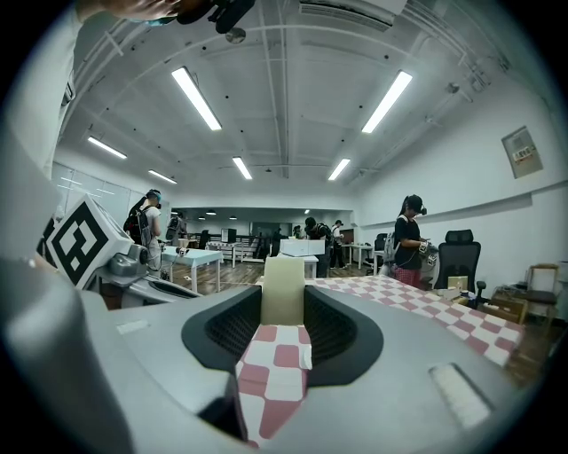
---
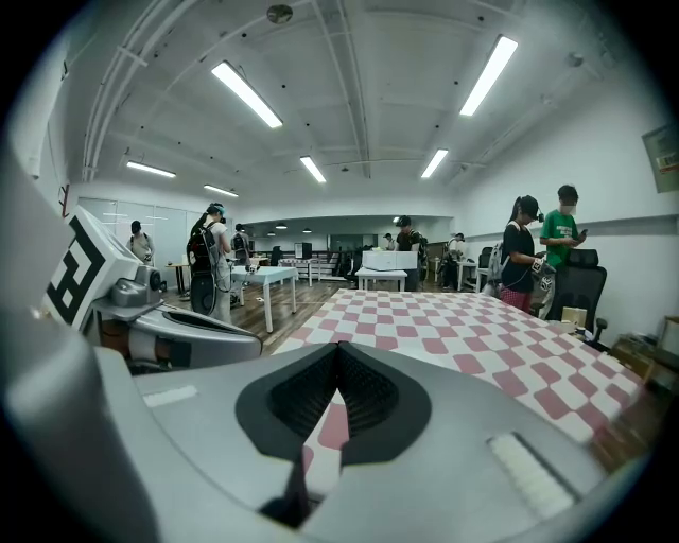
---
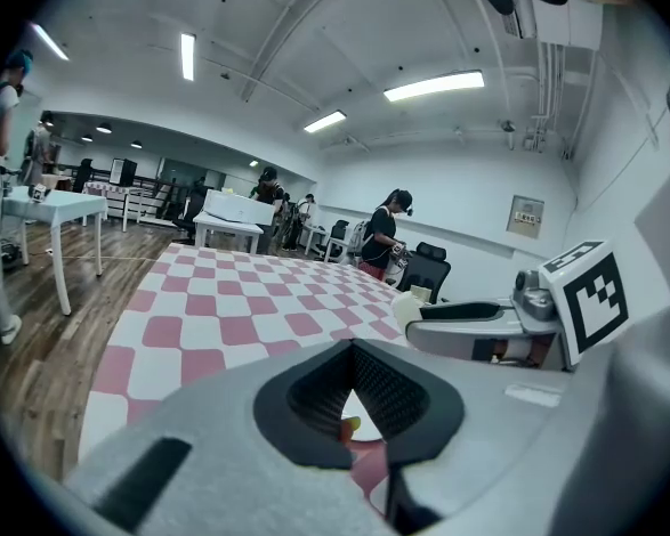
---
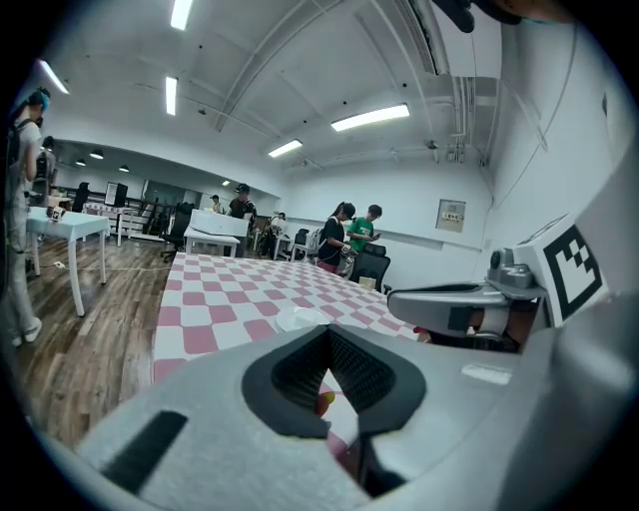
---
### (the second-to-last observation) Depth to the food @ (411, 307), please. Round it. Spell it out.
eighteen centimetres

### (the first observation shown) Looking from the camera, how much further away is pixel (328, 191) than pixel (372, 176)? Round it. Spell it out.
one hundred eighteen centimetres

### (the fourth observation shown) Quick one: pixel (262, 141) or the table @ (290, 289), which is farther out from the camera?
pixel (262, 141)

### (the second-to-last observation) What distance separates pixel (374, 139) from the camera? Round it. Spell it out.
three hundred nine centimetres

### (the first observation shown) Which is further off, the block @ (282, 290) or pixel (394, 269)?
pixel (394, 269)

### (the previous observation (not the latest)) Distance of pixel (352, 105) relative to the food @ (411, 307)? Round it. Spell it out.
three hundred eighty-four centimetres

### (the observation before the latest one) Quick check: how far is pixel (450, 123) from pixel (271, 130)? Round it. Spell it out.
three hundred ninety-one centimetres

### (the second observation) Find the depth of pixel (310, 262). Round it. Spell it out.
four hundred forty-five centimetres

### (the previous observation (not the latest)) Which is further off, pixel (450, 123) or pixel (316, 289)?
pixel (450, 123)

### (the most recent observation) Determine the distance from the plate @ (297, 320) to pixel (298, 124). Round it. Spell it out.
three hundred ninety-two centimetres

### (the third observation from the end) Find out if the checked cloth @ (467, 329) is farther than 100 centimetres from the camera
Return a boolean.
false

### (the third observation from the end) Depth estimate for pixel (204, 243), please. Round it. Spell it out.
one hundred thirty centimetres

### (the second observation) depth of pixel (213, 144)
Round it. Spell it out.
two hundred seventy-nine centimetres

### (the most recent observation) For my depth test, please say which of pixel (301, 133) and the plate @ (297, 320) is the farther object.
pixel (301, 133)

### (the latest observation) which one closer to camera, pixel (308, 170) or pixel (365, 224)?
pixel (365, 224)

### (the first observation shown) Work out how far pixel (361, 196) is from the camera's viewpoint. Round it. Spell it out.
four hundred forty centimetres

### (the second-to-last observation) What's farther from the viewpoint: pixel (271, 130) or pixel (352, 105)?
pixel (271, 130)

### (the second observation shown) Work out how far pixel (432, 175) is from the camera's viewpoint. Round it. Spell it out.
three hundred eighty-eight centimetres

